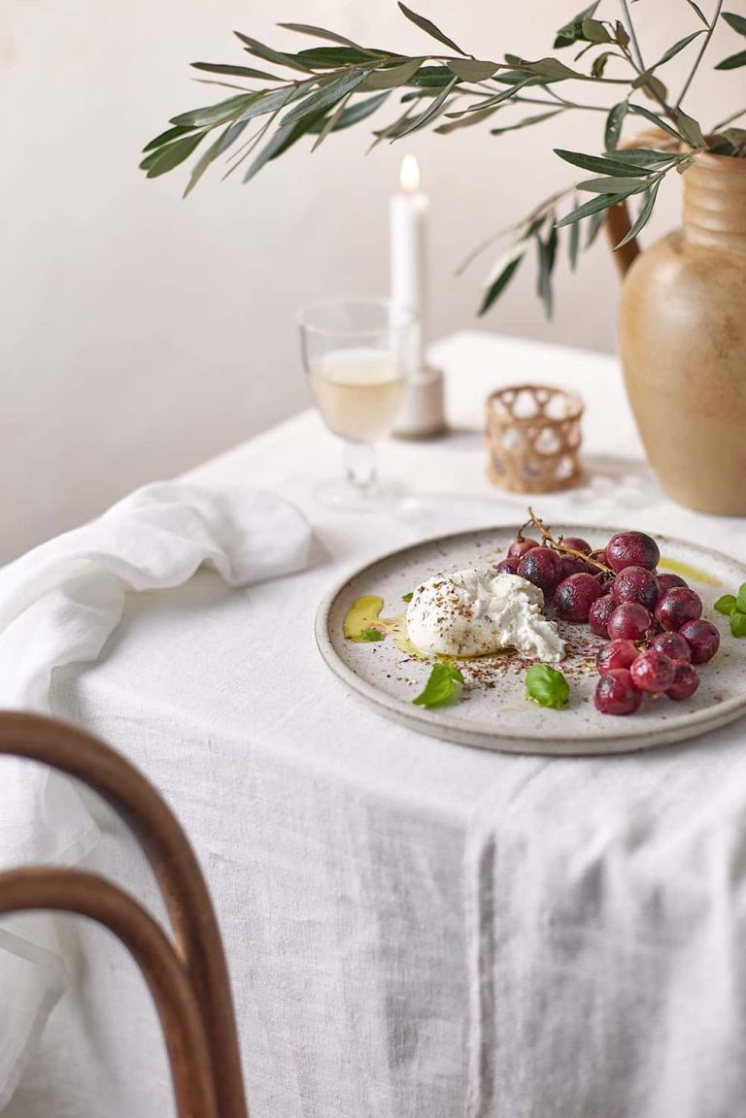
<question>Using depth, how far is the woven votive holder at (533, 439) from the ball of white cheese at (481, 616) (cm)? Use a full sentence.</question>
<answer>The real-world distance between the woven votive holder at (533, 439) and the ball of white cheese at (481, 616) is approximately 26.6 cm.</answer>
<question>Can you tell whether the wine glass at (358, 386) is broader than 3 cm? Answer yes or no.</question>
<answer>yes</answer>
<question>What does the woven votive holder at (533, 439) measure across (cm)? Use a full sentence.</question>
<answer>The woven votive holder at (533, 439) is roughly 6.1 cm across.</answer>
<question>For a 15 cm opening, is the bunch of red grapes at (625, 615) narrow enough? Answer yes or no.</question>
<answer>yes</answer>
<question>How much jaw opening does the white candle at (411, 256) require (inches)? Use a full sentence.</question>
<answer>The white candle at (411, 256) is approximately 1.0 in in width.</answer>
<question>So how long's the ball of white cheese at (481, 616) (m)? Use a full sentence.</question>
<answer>At its longest, the ball of white cheese at (481, 616) measures roughly 0.078 m.</answer>
